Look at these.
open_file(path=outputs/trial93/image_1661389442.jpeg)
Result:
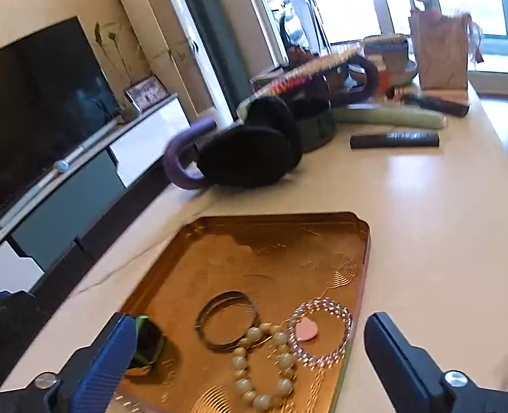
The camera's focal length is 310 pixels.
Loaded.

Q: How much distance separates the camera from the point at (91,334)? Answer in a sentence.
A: It's roughly 32.5 cm from the lens.
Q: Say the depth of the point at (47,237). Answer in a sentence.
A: I'd estimate 105.0 cm.
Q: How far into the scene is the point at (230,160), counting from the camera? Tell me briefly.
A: Roughly 42.2 cm.
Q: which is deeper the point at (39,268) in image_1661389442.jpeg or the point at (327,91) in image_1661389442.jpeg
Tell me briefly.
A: The point at (39,268) in image_1661389442.jpeg.
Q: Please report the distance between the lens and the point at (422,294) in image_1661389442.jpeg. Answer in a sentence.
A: I'd estimate 23.8 cm.
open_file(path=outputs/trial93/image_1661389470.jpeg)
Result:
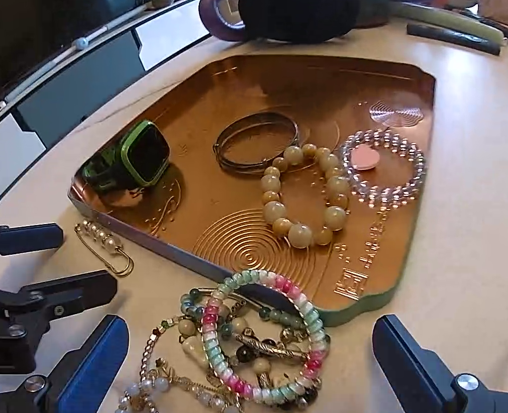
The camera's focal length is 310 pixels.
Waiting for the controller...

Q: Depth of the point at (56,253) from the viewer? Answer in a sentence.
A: The point at (56,253) sits about 20.1 cm away.
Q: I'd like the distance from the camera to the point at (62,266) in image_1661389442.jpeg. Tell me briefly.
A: Maybe 118.6 cm.
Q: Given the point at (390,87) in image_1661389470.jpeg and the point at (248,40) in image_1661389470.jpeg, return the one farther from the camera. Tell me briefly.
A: The point at (248,40) in image_1661389470.jpeg, I'd say.
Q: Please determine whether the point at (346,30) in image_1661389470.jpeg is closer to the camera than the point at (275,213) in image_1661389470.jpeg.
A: no
